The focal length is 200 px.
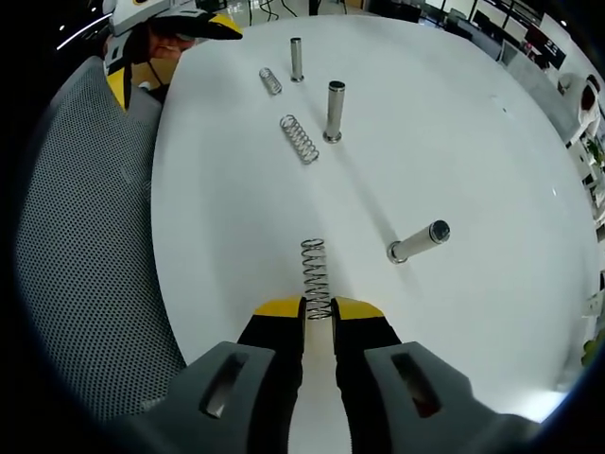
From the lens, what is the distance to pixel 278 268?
0.424ft

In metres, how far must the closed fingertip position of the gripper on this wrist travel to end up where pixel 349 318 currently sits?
0.043

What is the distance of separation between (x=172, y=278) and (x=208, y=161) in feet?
0.361

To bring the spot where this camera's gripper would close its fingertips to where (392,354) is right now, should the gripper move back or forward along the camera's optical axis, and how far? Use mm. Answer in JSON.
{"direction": "back", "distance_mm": 69}

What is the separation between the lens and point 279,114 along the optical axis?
192 millimetres

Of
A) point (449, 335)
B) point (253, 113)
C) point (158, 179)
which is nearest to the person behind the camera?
point (449, 335)

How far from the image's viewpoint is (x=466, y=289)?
0.392 ft

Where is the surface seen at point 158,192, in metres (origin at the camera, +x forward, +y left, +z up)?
(0.155, 0.148, 0.027)

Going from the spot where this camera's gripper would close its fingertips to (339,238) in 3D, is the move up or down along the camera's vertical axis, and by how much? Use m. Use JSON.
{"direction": "up", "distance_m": 0.049}

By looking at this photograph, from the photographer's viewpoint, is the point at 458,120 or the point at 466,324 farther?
the point at 458,120

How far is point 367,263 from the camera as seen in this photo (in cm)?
13.1

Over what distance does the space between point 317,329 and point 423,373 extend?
0.080m

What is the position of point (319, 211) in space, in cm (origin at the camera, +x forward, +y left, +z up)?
(14.6, -0.7, 0.6)

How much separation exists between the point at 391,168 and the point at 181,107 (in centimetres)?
28.6

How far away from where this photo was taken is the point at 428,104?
220mm

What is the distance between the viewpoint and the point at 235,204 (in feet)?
0.485

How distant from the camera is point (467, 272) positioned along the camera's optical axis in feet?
0.411

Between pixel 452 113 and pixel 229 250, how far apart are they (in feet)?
1.141

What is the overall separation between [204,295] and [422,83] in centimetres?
42.0

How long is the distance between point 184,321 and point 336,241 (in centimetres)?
12.6

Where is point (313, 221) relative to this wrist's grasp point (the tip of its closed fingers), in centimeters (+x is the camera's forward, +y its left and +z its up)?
(1.7, 0.1, 6.1)

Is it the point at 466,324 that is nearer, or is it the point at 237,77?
the point at 466,324

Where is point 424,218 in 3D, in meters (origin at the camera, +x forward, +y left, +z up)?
(0.144, -0.094, 0.002)

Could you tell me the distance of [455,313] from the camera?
113 millimetres

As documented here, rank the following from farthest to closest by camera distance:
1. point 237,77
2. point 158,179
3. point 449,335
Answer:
point 237,77 → point 158,179 → point 449,335

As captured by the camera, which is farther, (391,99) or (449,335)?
(391,99)

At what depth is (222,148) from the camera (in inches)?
6.81
